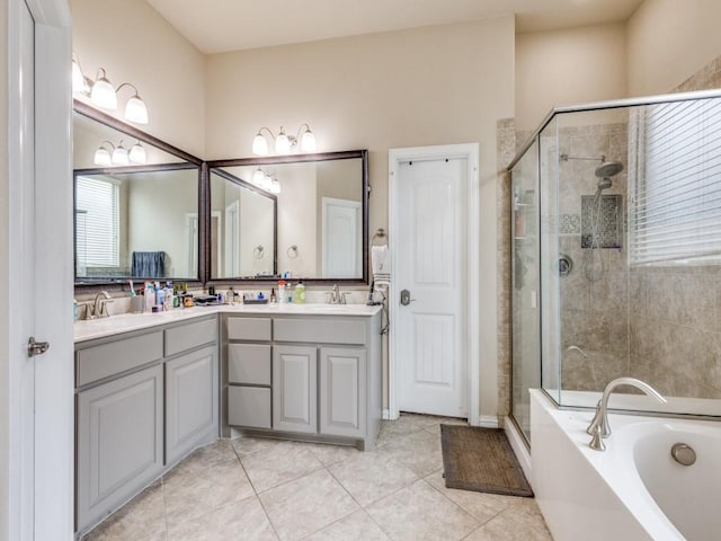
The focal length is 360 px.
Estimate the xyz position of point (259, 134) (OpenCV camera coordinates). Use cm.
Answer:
(-81, -109, 288)

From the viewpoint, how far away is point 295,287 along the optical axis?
2838 mm

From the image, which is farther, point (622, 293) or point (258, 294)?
point (258, 294)

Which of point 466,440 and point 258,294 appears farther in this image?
point 258,294

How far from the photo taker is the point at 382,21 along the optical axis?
8.72 feet

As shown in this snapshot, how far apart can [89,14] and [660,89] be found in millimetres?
3546

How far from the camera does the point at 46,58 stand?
123 centimetres

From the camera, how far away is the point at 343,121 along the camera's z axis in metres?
2.82

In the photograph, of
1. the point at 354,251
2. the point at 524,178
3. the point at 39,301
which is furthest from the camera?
the point at 354,251

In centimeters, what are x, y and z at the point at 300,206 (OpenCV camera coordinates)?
(-48, -51, 284)

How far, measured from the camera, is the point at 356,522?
162 centimetres

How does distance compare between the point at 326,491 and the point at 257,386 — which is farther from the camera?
the point at 257,386

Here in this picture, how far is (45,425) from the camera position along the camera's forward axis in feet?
3.98

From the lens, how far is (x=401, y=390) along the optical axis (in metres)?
2.86

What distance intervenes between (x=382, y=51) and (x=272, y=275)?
1956 millimetres

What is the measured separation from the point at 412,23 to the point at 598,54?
1.47 meters

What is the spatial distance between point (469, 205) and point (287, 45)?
1962mm

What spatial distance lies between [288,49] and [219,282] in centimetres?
199

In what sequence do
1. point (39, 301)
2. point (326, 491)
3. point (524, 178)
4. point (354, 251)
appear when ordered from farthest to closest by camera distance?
point (354, 251) > point (524, 178) > point (326, 491) > point (39, 301)

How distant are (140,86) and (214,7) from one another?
2.52 feet

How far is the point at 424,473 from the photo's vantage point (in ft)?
6.57

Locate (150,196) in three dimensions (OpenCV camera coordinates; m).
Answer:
(-1.42, -0.50, 2.42)

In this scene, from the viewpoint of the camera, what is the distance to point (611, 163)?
2357mm
